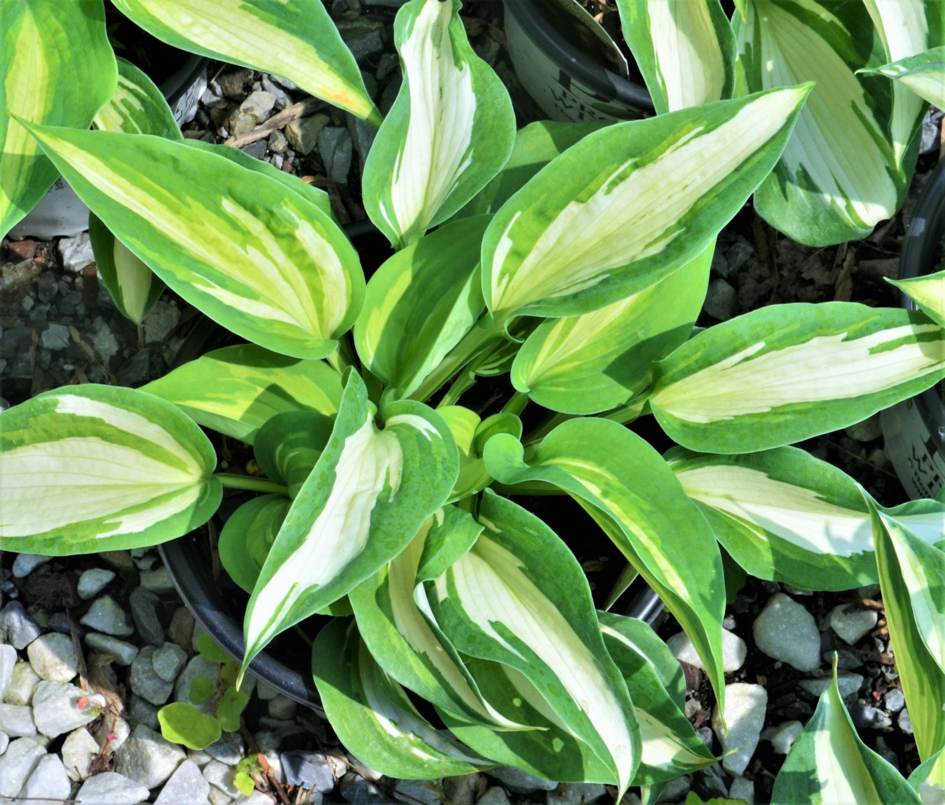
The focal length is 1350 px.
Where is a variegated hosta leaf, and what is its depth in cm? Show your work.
Pixel: (220, 234)
Opposite edges: (29, 127), (352, 320)
Size in pixels = sqrt((352 - 29)^2 + (320 - 127)^2) = 376 px
Physical size: about 13.7 cm
Depth = focal length * physical size / size in pixels = 1350 * 13.7 / 376 = 49.2 cm
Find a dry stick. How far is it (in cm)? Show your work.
Pixel: (277, 122)
Opposite edges: (225, 145), (322, 100)
Size in pixels = sqrt((322 - 225)^2 + (145 - 100)^2) = 107 px
Physical size: about 5.5 cm
Depth = focal length * physical size / size in pixels = 1350 * 5.5 / 107 = 69.4 cm
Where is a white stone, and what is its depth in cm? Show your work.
Pixel: (740, 724)
Opposite edges: (732, 773), (746, 684)
Size in pixels = sqrt((746 - 732)^2 + (773 - 684)^2) = 90 px
Physical size: about 4.3 cm
Depth = focal length * physical size / size in pixels = 1350 * 4.3 / 90 = 64.5 cm
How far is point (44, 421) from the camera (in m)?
0.490
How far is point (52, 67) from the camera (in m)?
0.522
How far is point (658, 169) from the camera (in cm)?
48.0
